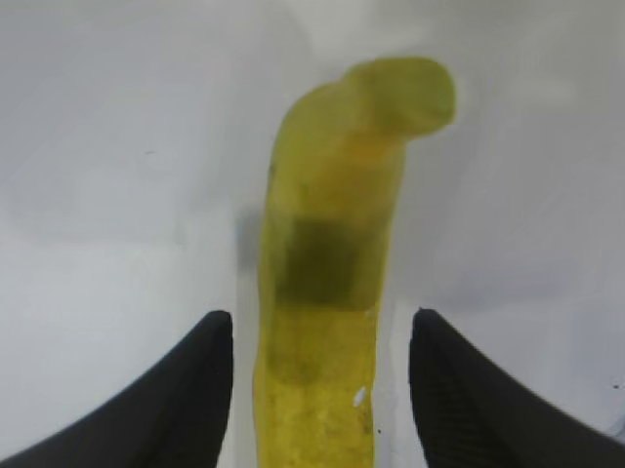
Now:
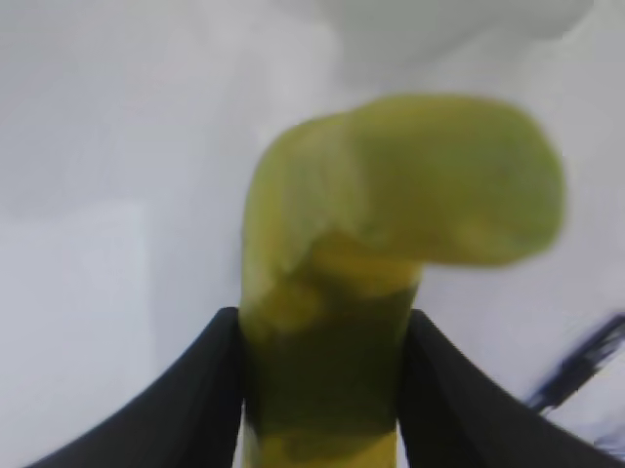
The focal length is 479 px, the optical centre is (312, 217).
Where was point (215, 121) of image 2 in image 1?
[312, 32]
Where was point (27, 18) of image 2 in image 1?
out of view
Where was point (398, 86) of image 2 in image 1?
out of view
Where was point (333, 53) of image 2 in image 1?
out of view
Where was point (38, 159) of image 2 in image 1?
[109, 90]
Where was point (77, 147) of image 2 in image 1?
[152, 74]
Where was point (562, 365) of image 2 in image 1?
out of view
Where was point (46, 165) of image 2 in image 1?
[119, 97]
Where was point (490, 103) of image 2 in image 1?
out of view
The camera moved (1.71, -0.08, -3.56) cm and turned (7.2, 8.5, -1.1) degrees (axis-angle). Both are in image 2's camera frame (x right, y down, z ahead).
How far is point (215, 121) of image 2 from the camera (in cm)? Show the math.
Match in image 1: (312, 32)
Lens distortion: small
With the camera's turn undone = (312, 32) rotated by (-7.2, -8.5, 1.1) degrees = (245, 96)
Parallax in x = 245 − 215 = 30 px
Pixels from centre = 245 − 312 = -67 px
Depth = (focal length × move right − pixels from centre × move ahead) ÷ parallax = (479 × 1.71 − (-67) × (-3.56)) ÷ 30 = (819.09 − 238.52) ÷ 30 = 580.57 ÷ 30 = 19.4 cm
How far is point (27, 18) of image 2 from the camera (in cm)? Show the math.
Match in image 1: out of view, so can't triangulate
Depth by eye ≈ 17.5 cm
